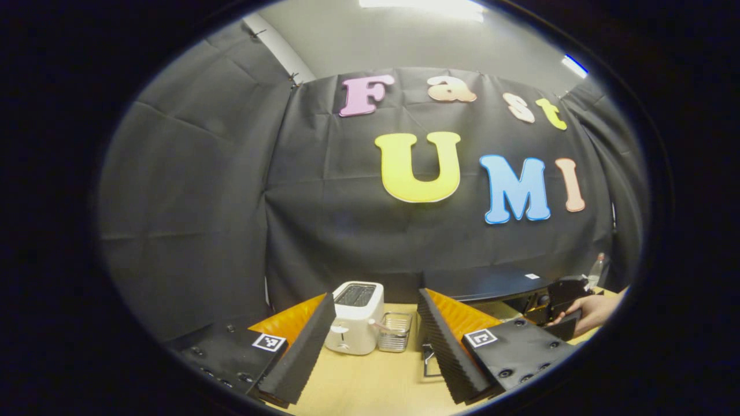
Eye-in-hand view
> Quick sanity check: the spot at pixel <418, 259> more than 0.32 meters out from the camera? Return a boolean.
True
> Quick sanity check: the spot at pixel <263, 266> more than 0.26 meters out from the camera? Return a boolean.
True
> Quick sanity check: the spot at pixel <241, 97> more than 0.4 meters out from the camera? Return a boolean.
True
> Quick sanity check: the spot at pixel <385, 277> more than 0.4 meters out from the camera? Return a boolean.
True
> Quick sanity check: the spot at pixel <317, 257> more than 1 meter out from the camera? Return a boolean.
False
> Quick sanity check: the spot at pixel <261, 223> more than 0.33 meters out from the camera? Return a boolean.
True
